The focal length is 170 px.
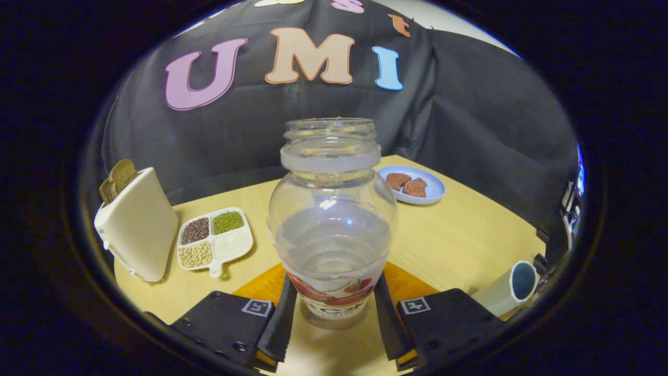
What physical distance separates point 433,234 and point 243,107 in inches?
24.50

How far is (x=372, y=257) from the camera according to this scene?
0.236 ft

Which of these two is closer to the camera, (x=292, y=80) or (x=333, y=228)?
(x=333, y=228)

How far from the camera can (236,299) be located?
0.211 feet

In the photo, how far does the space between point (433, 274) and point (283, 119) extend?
0.597 meters

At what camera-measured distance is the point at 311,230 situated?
67 mm

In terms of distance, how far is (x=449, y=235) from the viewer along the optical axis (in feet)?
0.885

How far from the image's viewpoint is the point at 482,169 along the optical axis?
695mm

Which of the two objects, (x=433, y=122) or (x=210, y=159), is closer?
(x=210, y=159)

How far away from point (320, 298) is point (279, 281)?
0.033 metres

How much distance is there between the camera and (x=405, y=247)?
25.3cm

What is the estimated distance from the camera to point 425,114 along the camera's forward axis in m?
0.760

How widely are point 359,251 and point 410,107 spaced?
89.6 cm

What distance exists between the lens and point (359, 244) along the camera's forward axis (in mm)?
68

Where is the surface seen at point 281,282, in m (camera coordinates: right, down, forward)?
(-0.039, 0.068, 0.097)

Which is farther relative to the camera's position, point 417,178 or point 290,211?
point 417,178

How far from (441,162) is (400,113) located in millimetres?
441

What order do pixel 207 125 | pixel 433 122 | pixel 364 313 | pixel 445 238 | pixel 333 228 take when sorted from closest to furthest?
pixel 333 228 → pixel 364 313 → pixel 445 238 → pixel 207 125 → pixel 433 122

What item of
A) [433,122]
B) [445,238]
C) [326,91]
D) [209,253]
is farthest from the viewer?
[433,122]

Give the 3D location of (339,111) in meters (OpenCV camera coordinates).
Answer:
(0.006, -0.352, 0.562)

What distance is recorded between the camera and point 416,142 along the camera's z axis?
81.0 cm

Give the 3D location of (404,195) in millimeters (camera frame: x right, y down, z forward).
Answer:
(146, 2, 357)

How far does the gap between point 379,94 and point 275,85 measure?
42.6 centimetres
